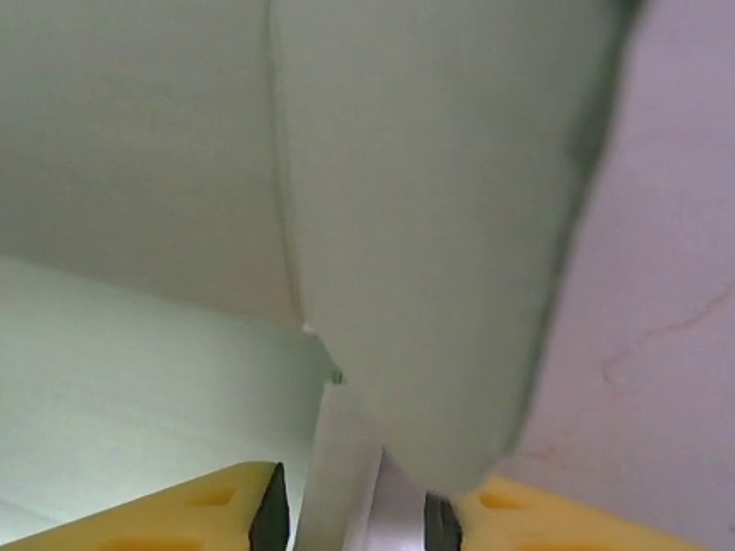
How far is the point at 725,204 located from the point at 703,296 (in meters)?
0.014

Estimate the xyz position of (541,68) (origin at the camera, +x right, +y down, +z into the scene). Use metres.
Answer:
(0.029, -0.035, 0.113)

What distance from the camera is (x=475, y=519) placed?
0.241ft

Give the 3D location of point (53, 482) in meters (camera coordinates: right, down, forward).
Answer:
(-0.065, 0.042, 0.137)

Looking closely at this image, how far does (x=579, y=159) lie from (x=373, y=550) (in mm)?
77

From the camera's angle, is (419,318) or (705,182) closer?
(705,182)

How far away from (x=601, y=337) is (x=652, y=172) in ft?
0.087

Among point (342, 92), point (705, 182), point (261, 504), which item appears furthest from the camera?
point (342, 92)

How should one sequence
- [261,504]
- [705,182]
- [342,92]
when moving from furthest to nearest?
[342,92] → [705,182] → [261,504]

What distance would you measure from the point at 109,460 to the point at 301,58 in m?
0.088

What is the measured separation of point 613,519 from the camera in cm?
7.4

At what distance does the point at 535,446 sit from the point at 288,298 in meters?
0.054

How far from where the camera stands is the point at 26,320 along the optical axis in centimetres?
14.2

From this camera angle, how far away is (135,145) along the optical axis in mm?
136

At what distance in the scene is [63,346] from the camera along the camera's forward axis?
0.455 ft

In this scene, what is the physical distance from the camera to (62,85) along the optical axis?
13.8 cm

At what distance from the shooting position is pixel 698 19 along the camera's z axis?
9.9cm

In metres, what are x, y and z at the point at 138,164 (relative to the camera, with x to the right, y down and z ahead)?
(-0.048, -0.023, 0.137)

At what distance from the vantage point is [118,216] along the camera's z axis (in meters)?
0.138

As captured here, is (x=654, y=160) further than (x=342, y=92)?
No

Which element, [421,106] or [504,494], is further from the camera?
[421,106]

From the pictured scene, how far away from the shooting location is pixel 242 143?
0.130 m
